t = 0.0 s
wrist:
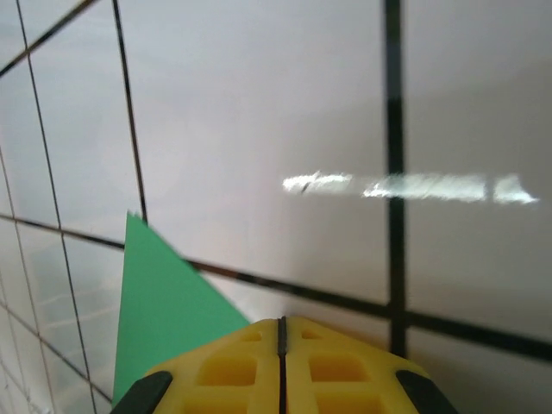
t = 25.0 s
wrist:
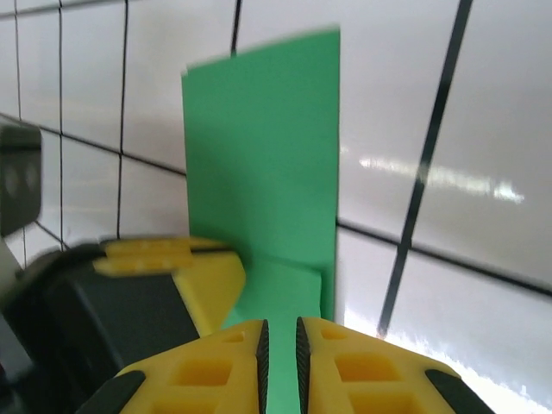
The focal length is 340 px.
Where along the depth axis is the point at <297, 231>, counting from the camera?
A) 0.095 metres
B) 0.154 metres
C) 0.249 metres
B) 0.154 metres
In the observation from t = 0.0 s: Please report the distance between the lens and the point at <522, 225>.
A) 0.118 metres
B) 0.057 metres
B) 0.057 metres
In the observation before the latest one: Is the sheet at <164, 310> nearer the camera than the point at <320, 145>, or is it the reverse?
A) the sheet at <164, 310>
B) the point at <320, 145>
B) the point at <320, 145>
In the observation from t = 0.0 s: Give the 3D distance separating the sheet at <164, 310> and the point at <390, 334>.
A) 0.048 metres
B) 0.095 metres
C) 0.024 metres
B) 0.095 metres
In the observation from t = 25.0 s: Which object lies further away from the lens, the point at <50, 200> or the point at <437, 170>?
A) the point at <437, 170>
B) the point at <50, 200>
B) the point at <50, 200>
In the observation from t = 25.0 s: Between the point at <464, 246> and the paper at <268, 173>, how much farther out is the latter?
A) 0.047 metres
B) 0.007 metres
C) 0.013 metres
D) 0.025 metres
A) 0.047 metres
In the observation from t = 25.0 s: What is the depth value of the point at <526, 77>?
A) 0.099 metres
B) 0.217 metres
A) 0.099 metres
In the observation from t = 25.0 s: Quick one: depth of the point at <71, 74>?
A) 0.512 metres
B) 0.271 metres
B) 0.271 metres
